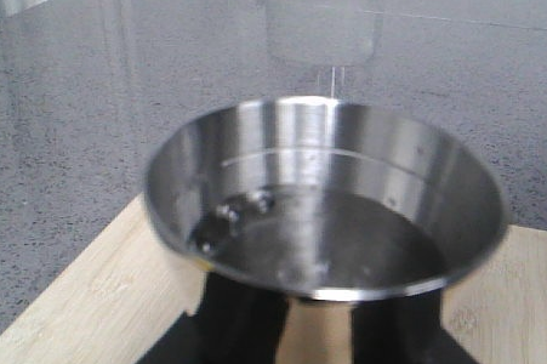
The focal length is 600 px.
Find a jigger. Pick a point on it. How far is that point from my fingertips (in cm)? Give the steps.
Where the fingertips would meet: pixel (304, 319), depth: about 11.6 cm
Jigger: pixel (325, 215), depth: about 9.9 cm
Ahead = object depth - fingertip depth = 9.9 - 11.6 = -1.7 cm
Right of the fingertips: about 0.4 cm
Down from the fingertips: about -2.2 cm
Distance = sqrt(ahead^2 + right^2 + down^2) = sqrt((-1.7)^2 + 0.4^2 + (-2.2)^2) = 2.8 cm
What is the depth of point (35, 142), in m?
0.441
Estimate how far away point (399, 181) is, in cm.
9.7
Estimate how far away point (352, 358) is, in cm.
6.6
